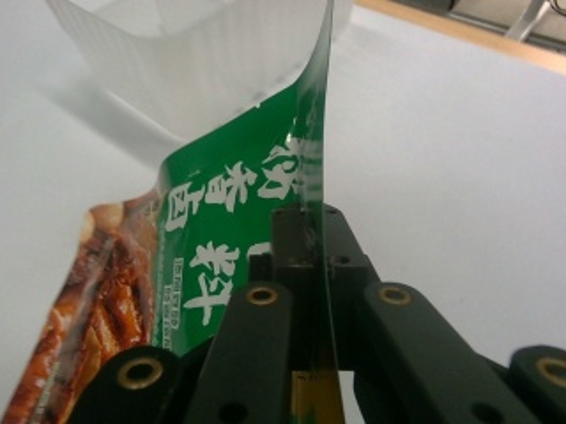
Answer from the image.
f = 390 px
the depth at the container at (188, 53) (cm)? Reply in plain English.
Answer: The camera sees the container at (188, 53) at a depth of 22.3 centimetres.
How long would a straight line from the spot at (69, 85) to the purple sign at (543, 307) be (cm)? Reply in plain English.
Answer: I don't see any purple sign in this image.
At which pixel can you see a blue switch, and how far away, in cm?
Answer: This image doesn't seem to have a blue switch in it.
